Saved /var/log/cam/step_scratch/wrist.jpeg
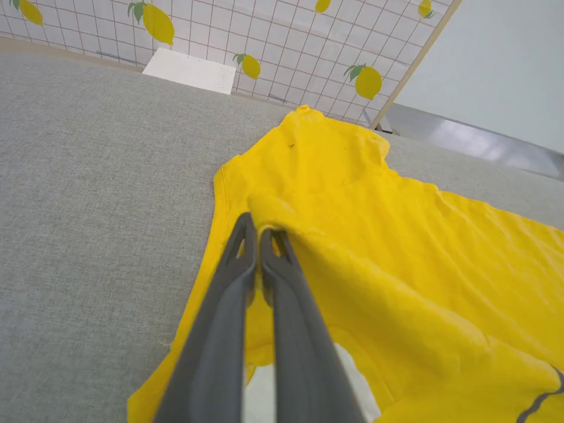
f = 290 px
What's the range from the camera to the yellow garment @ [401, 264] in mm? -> 252 millimetres.
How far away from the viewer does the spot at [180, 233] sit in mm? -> 204 millimetres.
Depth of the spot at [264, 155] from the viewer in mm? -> 275 millimetres.
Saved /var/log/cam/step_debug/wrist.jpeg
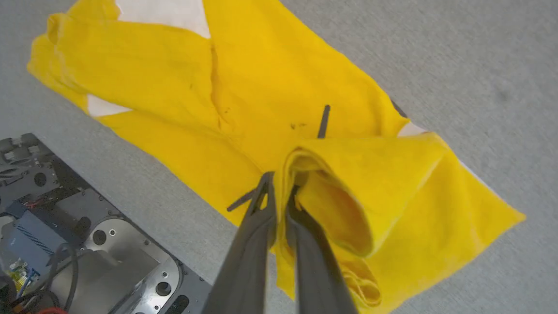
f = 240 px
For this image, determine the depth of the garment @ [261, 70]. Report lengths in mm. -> 160 millimetres.
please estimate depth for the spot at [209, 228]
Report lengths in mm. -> 192 millimetres.
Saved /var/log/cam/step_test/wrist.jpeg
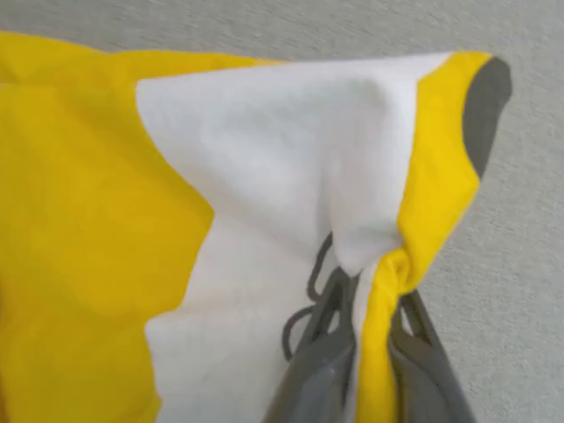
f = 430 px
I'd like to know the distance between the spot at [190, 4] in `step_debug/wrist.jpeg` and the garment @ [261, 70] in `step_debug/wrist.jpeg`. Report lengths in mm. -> 65 millimetres.
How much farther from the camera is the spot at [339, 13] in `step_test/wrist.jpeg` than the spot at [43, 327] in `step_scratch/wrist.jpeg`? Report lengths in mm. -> 70 millimetres.
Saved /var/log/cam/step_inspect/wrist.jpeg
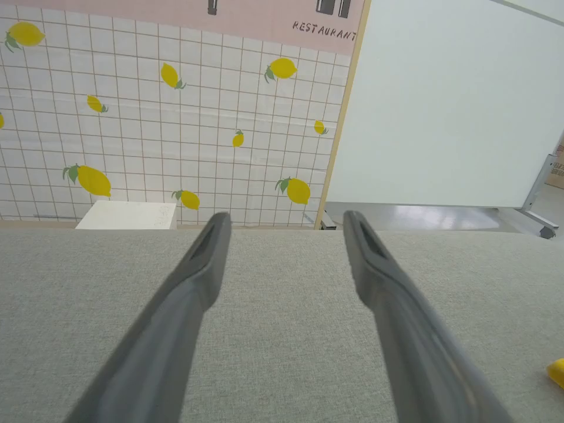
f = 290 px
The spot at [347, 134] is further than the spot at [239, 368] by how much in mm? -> 855 millimetres.
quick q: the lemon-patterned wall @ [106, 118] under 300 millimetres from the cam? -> No.
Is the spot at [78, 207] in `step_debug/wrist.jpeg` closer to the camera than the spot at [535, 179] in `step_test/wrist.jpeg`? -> No.
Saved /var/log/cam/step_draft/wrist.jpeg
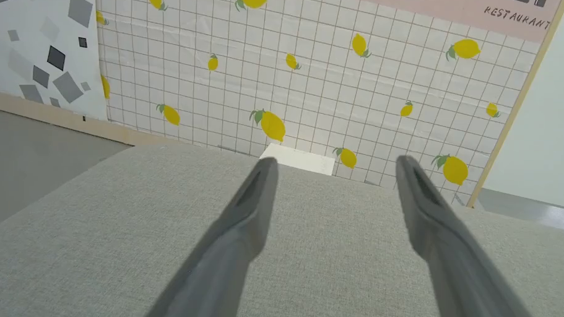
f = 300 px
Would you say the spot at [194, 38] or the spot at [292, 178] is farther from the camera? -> The spot at [194, 38].
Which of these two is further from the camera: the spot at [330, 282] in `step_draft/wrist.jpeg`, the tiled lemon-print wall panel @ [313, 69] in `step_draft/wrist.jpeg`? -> The tiled lemon-print wall panel @ [313, 69] in `step_draft/wrist.jpeg`.
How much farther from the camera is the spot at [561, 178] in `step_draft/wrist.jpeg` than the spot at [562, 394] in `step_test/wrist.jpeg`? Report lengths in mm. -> 772 millimetres.
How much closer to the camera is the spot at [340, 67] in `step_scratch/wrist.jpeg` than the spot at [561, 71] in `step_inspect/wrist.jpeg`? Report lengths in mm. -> 332 millimetres.
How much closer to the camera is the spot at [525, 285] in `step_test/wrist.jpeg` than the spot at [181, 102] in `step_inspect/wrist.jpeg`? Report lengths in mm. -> 508 millimetres.
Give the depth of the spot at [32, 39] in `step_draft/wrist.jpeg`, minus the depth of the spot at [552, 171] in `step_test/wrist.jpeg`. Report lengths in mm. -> 836 millimetres.
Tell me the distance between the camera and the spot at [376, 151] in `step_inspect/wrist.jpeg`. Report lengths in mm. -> 1128 millimetres.
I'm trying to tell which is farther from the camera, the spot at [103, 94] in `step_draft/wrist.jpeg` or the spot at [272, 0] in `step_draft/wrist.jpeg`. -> The spot at [103, 94] in `step_draft/wrist.jpeg`.
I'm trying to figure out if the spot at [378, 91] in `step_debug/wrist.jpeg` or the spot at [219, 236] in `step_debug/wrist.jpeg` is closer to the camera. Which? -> The spot at [378, 91] in `step_debug/wrist.jpeg`.
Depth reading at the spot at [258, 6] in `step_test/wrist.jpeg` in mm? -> 208 millimetres.
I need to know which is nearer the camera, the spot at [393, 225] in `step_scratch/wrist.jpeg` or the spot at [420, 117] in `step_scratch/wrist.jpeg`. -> The spot at [393, 225] in `step_scratch/wrist.jpeg`.
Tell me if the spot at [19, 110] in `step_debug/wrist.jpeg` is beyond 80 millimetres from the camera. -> Yes.
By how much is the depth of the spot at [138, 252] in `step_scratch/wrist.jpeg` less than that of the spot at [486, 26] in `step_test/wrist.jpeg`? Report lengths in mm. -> 50 millimetres.
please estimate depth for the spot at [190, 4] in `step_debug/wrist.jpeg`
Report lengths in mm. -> 156 millimetres.
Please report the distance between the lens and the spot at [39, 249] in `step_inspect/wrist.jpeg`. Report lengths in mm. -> 300 millimetres.
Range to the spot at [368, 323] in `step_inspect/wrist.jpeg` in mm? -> 265 millimetres.
